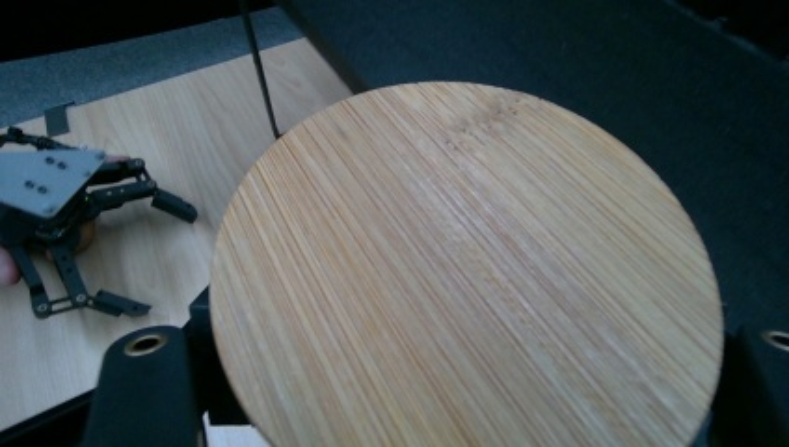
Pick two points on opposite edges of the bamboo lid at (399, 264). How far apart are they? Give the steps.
Real size ≈ 8.5 cm
Edges: (214, 264), (709, 264)
Size in pixels = 709 - 214 = 495 px
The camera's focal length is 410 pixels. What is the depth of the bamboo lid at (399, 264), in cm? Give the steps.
Distance from the camera = focal length · real size / size in pixels = 410 · 8.5 / 495 = 7.0 cm
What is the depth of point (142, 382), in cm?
6.1
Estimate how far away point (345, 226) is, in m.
0.073
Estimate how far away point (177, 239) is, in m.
0.378
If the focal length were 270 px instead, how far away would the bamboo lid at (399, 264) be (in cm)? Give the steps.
Distance from the camera = focal length · real size / size in pixels = 270 · 8.5 / 495 = 4.6 cm
